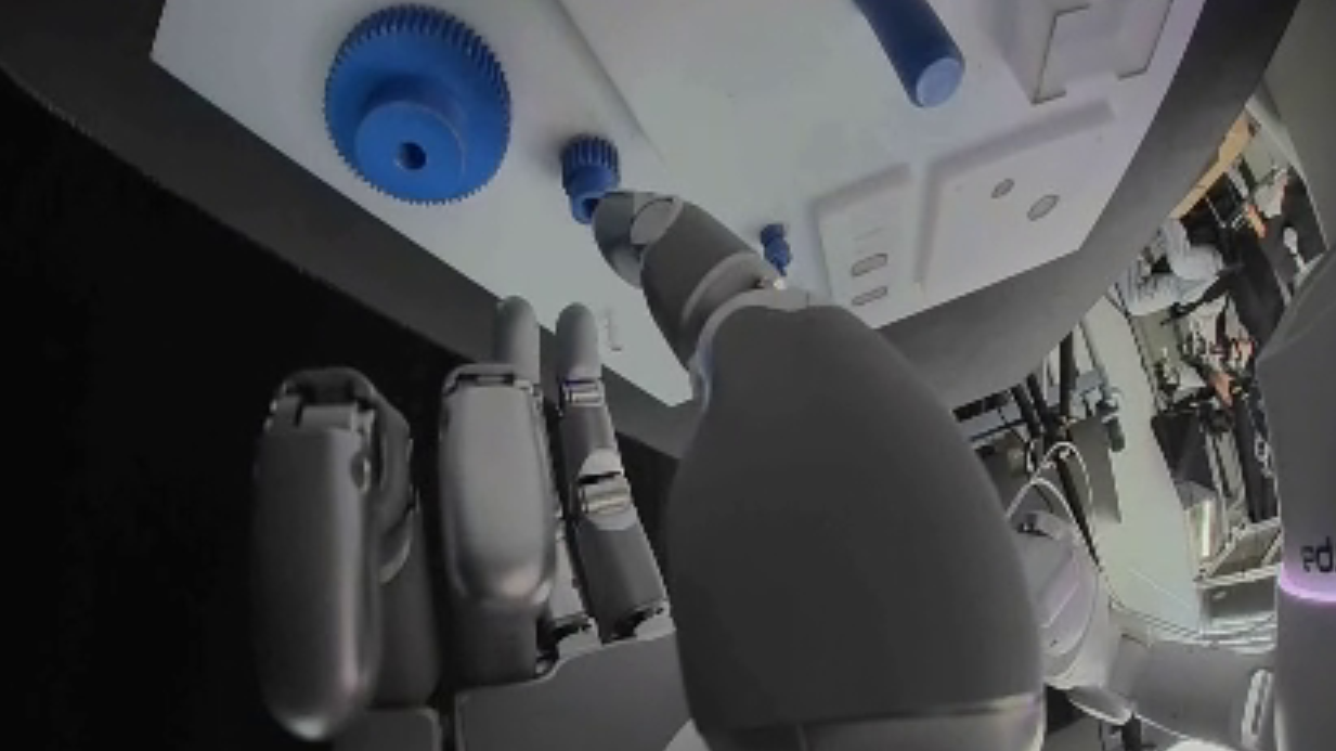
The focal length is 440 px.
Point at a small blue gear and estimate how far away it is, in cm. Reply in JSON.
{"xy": [414, 102], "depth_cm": 9.6}
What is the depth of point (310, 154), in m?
0.114
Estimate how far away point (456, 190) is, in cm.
12.6
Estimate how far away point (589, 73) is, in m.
0.123
